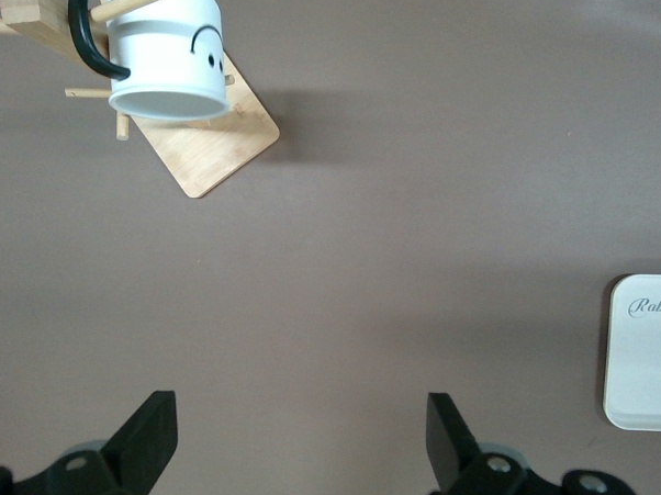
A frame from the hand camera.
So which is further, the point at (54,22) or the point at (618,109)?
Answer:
That would be the point at (618,109).
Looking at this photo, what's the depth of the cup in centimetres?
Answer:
Roughly 31.4 cm.
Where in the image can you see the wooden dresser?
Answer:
I can't answer that: there isn't a wooden dresser in the photo.
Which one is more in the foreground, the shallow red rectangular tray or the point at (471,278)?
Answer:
I can't answer that: there isn't a shallow red rectangular tray in the photo.
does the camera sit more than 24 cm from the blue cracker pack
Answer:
I'd need a view that shows the blue cracker pack, and this one doesn't.
